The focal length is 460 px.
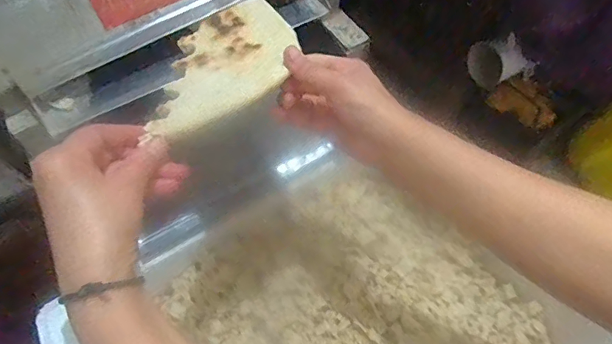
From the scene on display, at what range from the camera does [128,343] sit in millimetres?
272

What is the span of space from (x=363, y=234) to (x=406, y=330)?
0.444 feet

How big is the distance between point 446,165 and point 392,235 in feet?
0.977

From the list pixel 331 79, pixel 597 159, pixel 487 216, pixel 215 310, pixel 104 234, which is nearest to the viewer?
pixel 104 234

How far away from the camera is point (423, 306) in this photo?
602 mm

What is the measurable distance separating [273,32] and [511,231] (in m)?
0.264

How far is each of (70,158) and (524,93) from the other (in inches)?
29.29

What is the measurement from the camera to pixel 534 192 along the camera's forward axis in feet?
1.133

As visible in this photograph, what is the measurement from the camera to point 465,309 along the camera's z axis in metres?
0.617

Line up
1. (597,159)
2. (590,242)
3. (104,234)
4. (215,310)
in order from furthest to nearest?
(597,159) → (215,310) → (590,242) → (104,234)

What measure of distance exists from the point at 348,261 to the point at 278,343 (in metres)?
0.141

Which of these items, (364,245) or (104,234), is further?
(364,245)

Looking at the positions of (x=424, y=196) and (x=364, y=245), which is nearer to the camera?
(x=424, y=196)

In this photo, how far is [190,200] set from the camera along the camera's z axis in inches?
23.15

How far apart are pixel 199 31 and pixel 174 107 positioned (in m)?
0.099

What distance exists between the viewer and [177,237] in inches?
23.03

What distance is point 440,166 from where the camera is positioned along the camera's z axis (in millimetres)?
372

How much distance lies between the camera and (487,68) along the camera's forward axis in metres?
0.814

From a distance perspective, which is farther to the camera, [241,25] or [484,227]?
[241,25]

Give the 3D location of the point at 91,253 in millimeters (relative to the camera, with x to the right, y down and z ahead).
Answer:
(-131, 50, 279)

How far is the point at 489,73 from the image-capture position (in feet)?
2.686

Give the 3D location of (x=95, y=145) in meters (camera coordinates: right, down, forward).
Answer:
(-0.149, -0.019, 0.324)

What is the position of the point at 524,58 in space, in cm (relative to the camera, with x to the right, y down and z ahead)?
(35.6, -18.5, 77.2)
